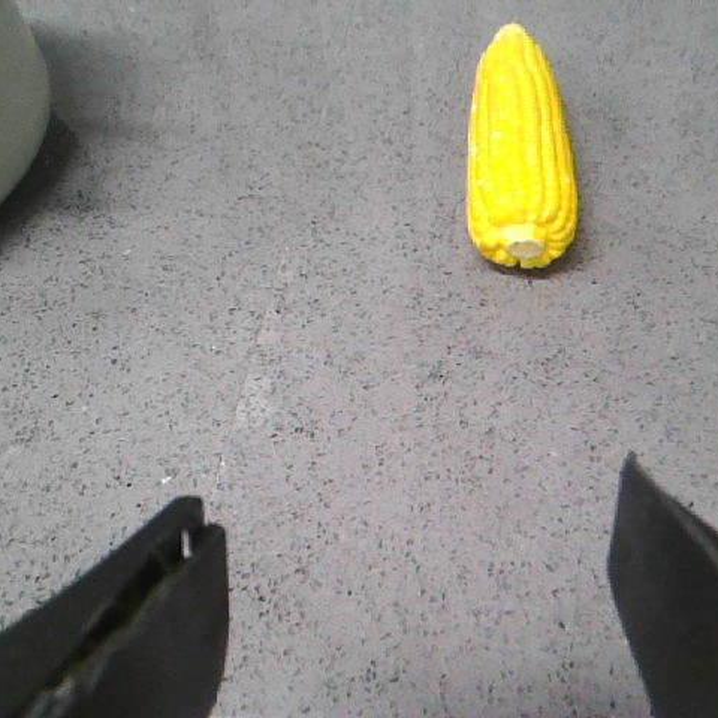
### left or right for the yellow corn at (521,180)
Right.

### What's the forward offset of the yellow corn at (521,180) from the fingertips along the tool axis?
0.244 m.

